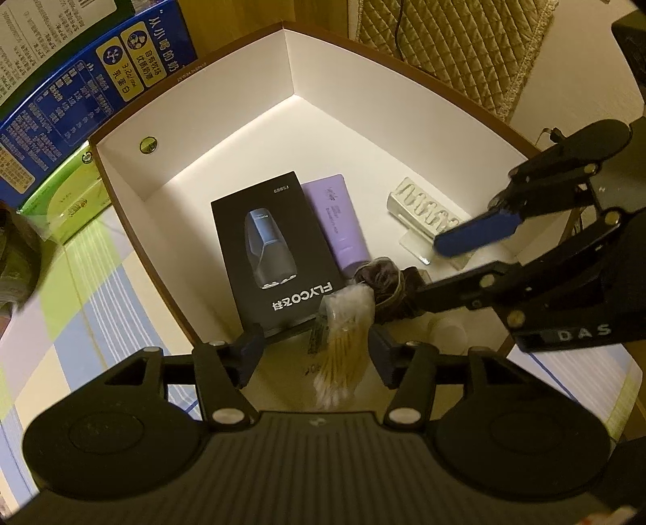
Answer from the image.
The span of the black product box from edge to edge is eight centimetres.
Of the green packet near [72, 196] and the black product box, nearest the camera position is the black product box.
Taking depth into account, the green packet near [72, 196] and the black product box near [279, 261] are twenty-seven centimetres apart.
